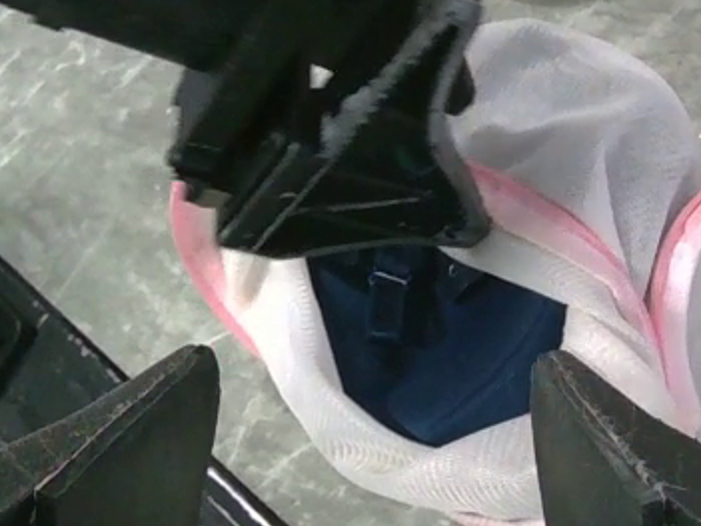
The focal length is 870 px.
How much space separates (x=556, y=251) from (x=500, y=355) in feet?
0.119

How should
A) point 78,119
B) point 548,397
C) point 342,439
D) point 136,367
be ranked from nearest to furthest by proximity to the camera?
1. point 548,397
2. point 342,439
3. point 136,367
4. point 78,119

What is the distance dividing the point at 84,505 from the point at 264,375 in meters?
0.282

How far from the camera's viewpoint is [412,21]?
0.172 meters

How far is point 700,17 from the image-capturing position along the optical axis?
12.63 inches

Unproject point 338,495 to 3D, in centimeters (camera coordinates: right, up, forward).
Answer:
(-0.4, -8.9, 33.5)

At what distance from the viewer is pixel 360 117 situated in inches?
7.65

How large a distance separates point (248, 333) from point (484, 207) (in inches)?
3.96

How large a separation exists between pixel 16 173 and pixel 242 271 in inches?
10.75

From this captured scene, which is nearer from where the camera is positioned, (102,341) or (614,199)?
(614,199)

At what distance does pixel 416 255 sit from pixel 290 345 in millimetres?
51

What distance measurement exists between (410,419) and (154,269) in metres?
0.210

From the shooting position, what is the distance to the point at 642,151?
26.0 centimetres

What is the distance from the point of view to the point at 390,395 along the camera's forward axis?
26.9 centimetres

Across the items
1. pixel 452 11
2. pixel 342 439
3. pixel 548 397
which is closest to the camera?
pixel 548 397

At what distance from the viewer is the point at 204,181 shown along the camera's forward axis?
0.218 meters

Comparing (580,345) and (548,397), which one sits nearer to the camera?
(548,397)

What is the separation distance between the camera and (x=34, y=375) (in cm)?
44.9

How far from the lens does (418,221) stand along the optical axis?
0.786 ft

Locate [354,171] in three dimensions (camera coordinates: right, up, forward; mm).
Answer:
(1, 22, 213)

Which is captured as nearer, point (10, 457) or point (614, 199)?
point (10, 457)

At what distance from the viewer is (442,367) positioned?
26.9cm

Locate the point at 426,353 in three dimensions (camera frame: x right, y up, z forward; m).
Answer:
(0.025, -0.029, 0.276)
